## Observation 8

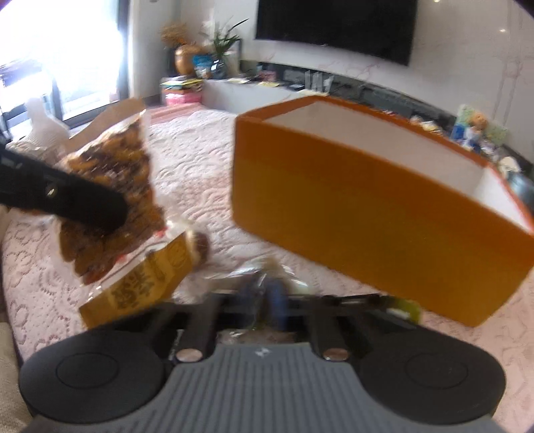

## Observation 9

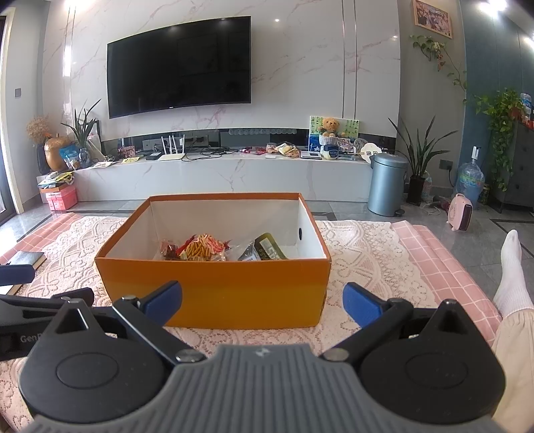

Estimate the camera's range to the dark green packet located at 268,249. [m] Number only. 0.391
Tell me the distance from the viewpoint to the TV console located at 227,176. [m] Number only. 1.669
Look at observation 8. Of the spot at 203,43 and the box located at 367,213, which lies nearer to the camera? box located at 367,213
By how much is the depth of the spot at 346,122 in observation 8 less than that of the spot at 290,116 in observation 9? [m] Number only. 1.350
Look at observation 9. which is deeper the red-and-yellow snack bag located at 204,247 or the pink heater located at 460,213 pink heater
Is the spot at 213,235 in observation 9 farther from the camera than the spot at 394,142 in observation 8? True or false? True
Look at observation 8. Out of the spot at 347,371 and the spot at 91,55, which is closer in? spot at 347,371
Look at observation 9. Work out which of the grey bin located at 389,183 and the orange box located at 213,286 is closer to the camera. orange box
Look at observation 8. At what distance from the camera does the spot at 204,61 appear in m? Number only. 1.786
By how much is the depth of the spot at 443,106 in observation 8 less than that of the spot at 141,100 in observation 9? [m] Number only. 0.351
